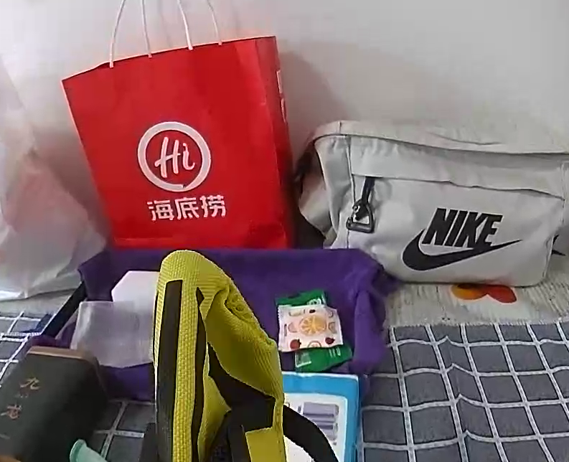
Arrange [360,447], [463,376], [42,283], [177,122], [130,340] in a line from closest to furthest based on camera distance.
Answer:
[360,447], [463,376], [130,340], [177,122], [42,283]

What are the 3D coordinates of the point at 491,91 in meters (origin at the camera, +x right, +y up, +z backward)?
(0.290, 0.203, -0.548)

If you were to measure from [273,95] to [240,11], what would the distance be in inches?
5.55

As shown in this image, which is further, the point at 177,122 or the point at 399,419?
the point at 177,122

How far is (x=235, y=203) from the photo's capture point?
20.10 inches

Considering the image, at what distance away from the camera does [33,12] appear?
1.680ft

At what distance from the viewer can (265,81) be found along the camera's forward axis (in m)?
0.459

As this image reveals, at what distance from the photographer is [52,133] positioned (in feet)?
1.958

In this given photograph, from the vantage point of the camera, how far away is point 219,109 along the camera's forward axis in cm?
46.2

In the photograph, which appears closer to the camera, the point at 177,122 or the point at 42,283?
the point at 177,122

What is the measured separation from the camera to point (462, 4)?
0.500 meters

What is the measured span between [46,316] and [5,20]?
45.4 cm

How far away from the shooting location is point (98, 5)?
0.514 m

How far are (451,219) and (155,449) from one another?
44.2 cm

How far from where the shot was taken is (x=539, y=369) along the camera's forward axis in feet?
1.244

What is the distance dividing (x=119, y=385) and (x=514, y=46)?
640mm

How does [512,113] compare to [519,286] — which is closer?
[519,286]

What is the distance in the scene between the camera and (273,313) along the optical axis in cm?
46.7

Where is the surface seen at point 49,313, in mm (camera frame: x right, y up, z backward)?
(-299, -99, -500)

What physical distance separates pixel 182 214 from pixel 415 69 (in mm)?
359

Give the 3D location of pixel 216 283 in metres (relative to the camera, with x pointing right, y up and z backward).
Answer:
(-0.018, -0.014, -0.118)

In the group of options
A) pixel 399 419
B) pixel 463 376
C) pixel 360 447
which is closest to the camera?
pixel 360 447

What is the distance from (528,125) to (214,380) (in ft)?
2.030
